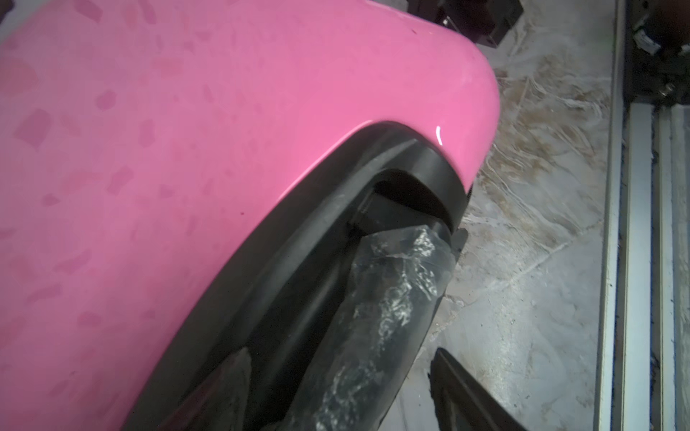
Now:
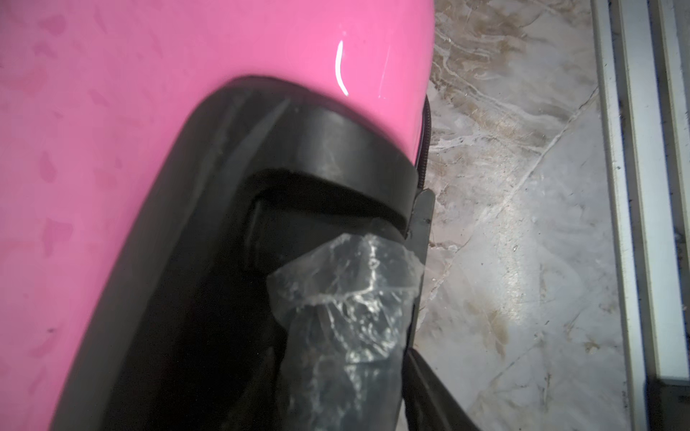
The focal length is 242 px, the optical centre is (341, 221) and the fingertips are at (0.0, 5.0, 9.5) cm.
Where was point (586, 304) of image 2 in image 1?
[565, 392]
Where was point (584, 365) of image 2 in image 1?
out of view
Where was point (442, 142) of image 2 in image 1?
[471, 216]
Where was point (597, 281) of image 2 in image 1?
[578, 374]
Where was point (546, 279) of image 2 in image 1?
[533, 357]
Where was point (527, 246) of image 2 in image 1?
[523, 323]
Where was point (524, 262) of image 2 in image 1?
[518, 336]
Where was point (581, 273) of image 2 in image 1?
[565, 363]
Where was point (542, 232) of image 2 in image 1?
[538, 316]
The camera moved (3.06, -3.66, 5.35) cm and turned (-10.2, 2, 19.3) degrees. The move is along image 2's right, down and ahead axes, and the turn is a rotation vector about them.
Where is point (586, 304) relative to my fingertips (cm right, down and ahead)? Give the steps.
In image 1: (565, 392)
Lens distortion: small, but non-square pixels can throw off triangulation
Depth by eye ≈ 22.1 cm
Right of the camera ≈ 22.5 cm
Down from the camera ≈ 7.0 cm
Offset = (right, down, depth) - fingertips = (22.5, 7.0, 22.1) - (0.0, 5.0, 9.5) = (22.5, 2.0, 12.6) cm
Would closing now pinch that exact spot? no
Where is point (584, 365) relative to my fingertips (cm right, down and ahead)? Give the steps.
In image 1: out of view, so can't triangulate
Depth by eye ≈ 21.7 cm
Right of the camera ≈ 21.9 cm
Down from the camera ≈ 12.1 cm
Offset = (right, down, depth) - fingertips = (21.9, 12.1, 21.7) - (0.0, 5.0, 9.5) = (21.9, 7.1, 12.2) cm
Would closing now pinch that exact spot? no
